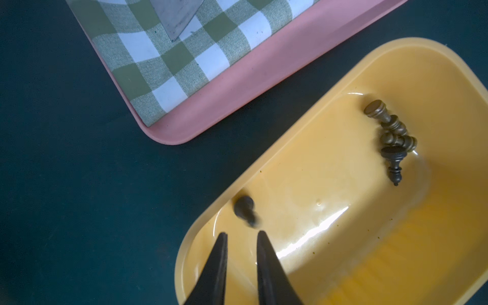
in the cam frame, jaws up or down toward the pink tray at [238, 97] Up
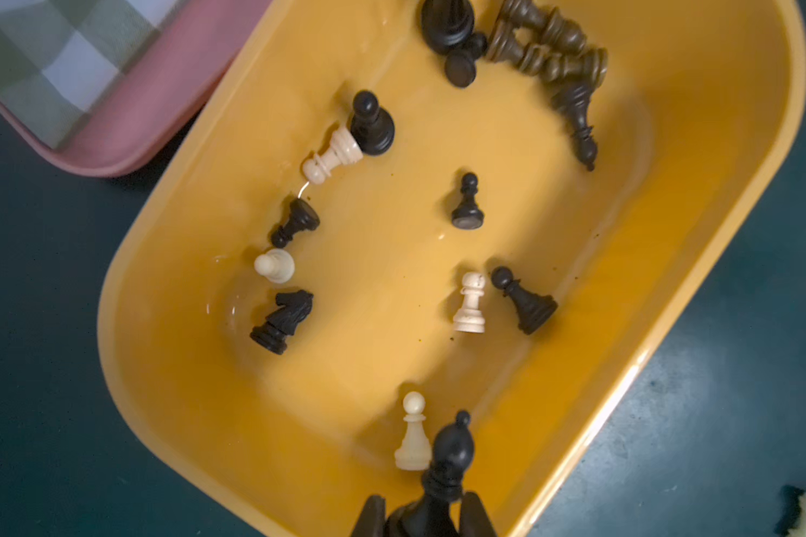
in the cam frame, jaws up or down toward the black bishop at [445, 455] Up
